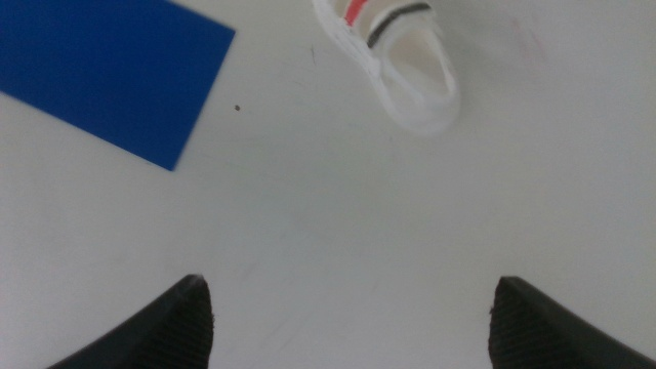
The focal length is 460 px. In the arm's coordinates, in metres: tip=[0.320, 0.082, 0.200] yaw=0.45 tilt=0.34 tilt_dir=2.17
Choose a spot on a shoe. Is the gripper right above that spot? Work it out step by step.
Shoe: pixel (395, 51)
Where the gripper would land: (353, 225)
Gap right in the picture ≈ 0.026 m
Gap up in the picture ≈ 0.115 m
Picture right, in the arm's axes = (cos(yaw), sin(yaw)) = (cos(0.45), sin(0.45)) = (0.900, 0.435)
Picture up, in the arm's axes = (-sin(yaw), cos(yaw)) = (-0.435, 0.900)
Move = gap right × picture right + gap up × picture up = 0.026 × (0.900, 0.435) + 0.115 × (-0.435, 0.900) = (-0.027, 0.115) m
Goal = tip + move = (0.320, 0.082) + (-0.027, 0.115) = (0.293, 0.197) m
Length of the move = √((-0.027)² + 0.115²) = 0.118 m
Lined up (within 0.02 m)? 0.118 ≥ 0.02, so no
